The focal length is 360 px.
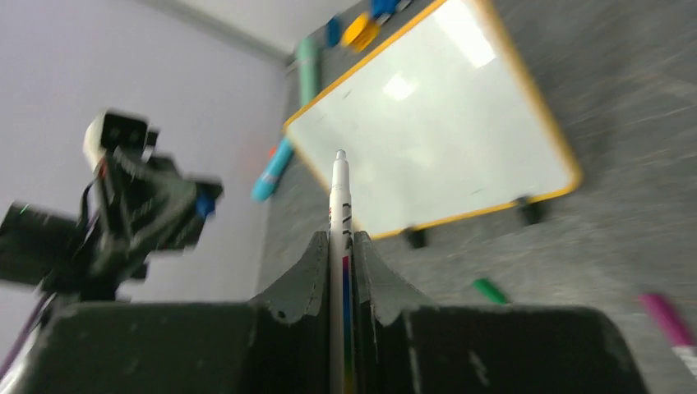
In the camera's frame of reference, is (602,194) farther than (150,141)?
No

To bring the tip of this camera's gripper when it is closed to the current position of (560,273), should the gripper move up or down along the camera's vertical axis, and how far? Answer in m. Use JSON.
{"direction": "down", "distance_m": 0.056}

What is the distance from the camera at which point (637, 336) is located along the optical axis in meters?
0.291

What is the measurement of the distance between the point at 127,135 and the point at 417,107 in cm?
29.3

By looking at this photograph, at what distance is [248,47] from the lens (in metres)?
0.904

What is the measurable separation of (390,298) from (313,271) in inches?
1.06

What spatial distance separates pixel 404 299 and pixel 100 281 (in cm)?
38.5

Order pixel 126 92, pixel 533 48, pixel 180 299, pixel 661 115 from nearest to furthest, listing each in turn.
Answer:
pixel 661 115 < pixel 533 48 < pixel 126 92 < pixel 180 299

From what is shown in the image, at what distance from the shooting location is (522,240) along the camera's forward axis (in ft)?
1.240

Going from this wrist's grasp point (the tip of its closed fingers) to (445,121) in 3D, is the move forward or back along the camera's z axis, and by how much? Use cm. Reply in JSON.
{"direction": "forward", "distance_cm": 20.4}

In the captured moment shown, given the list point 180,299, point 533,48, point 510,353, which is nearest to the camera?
point 510,353

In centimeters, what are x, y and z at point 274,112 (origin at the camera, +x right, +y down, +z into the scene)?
(-19.5, -23.3, 95.3)

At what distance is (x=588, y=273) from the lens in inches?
12.81

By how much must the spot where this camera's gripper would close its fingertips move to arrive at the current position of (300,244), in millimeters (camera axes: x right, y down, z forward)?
(-92, 75, 564)

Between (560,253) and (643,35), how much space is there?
21.6cm

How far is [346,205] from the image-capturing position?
0.151 meters

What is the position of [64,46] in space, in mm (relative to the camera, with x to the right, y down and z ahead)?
(-543, -293, 676)

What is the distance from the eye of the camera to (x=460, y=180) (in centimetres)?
38.6

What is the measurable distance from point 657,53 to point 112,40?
2.910 feet

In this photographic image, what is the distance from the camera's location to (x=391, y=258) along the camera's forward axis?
518 millimetres

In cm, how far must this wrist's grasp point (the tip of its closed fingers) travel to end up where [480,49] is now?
23.4

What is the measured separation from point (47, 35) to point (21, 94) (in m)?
0.123

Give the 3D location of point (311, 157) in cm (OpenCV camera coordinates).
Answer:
(-4.8, -5.7, 49.3)

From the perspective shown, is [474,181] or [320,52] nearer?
[474,181]

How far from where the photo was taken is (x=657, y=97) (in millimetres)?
311

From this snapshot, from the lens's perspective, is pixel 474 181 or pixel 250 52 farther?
pixel 250 52

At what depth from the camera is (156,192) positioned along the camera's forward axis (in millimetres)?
302
